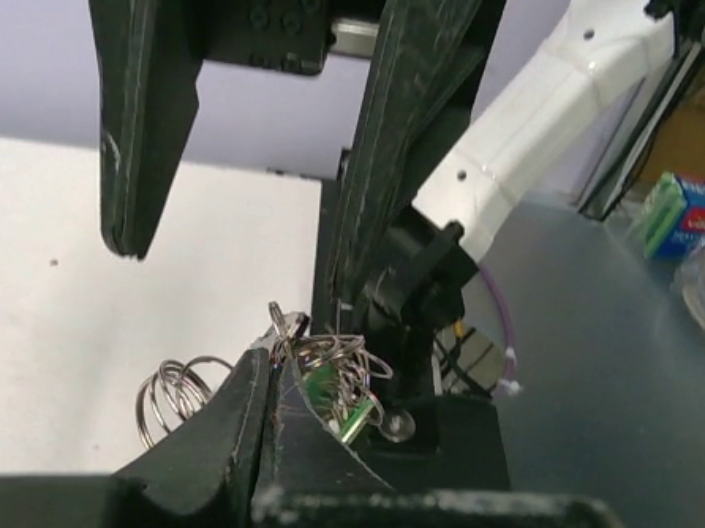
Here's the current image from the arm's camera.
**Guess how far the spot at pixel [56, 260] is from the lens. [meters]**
approximately 0.552 meters

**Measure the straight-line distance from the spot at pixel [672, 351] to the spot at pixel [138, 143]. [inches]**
approximately 23.6 inches

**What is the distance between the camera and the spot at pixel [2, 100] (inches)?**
approximately 27.5 inches

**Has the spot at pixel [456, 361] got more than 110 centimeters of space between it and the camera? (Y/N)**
N

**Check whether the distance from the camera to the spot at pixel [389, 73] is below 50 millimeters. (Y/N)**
N

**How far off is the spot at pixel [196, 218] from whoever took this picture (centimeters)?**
approximately 63.0 centimeters

